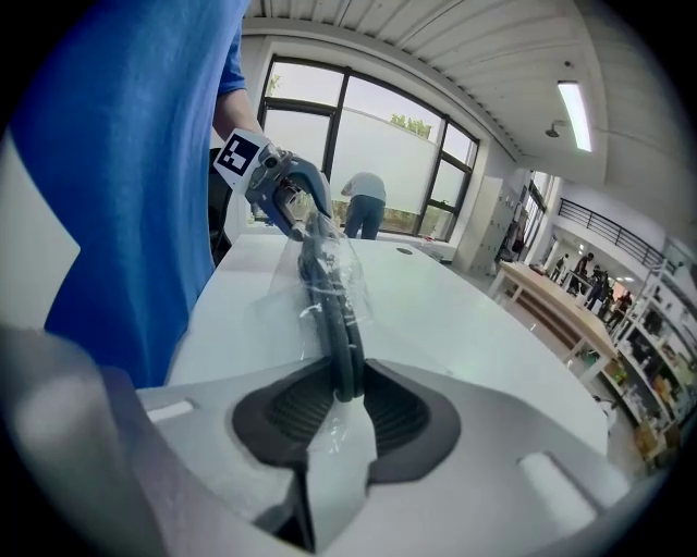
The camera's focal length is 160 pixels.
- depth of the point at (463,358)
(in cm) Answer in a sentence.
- In camera coordinates, the point at (463,358) has a depth of 18.3 cm.
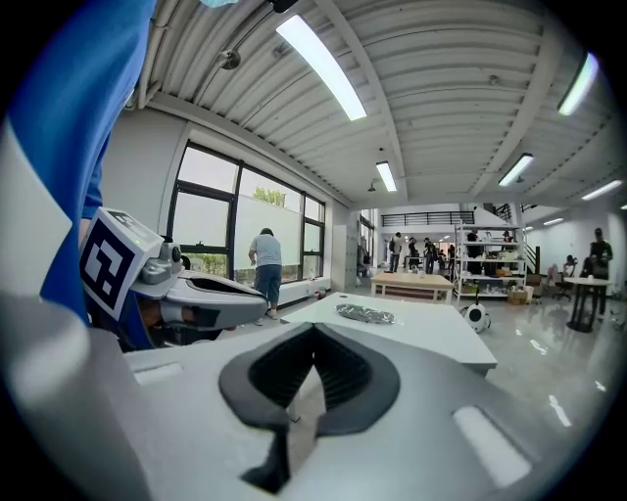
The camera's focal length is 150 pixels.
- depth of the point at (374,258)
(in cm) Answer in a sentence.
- In camera coordinates, the point at (374,258) has a depth of 517.9 cm.
